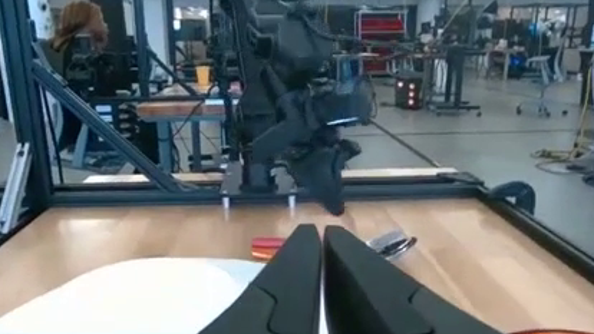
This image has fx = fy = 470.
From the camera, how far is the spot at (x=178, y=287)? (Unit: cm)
about 48.7cm

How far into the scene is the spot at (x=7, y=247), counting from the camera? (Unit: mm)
about 600mm

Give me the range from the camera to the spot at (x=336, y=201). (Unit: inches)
about 22.2in

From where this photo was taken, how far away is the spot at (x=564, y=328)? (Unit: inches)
about 17.1in

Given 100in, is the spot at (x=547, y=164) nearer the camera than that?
no

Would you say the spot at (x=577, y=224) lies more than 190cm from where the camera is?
yes

